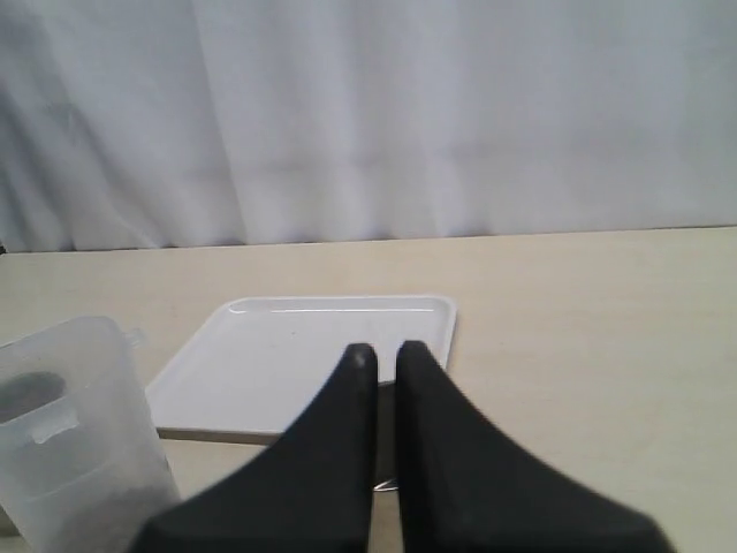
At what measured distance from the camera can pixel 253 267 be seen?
0.756 m

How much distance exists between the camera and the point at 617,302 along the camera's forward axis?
551 millimetres

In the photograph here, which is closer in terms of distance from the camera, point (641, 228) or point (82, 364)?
point (82, 364)

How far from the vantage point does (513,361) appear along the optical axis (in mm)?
492

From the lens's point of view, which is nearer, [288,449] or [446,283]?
[288,449]

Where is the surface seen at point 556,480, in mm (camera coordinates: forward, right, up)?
(65, 22, -26)

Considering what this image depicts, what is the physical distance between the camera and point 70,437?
25.2 centimetres

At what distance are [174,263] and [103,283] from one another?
0.315 ft

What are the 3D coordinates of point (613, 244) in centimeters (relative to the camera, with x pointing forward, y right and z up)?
(66.1, 28.4, 1.1)

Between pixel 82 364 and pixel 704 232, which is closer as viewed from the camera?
pixel 82 364

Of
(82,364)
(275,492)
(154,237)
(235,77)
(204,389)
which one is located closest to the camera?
(275,492)

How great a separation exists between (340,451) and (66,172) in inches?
35.99

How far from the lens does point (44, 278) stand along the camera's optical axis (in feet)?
2.758

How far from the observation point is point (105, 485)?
0.881 ft

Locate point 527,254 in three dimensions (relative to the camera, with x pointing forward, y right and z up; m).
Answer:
(0.673, 0.190, 0.001)

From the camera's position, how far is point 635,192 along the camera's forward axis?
662 mm

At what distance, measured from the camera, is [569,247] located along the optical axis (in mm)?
672

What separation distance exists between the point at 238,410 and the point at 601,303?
35.3cm

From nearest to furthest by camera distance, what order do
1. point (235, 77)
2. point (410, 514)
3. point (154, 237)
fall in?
point (410, 514), point (235, 77), point (154, 237)

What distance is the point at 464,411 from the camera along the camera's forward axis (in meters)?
0.085

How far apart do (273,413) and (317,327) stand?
13.0cm

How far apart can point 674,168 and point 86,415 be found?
62.6 centimetres

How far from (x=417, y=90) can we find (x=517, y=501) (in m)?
0.643
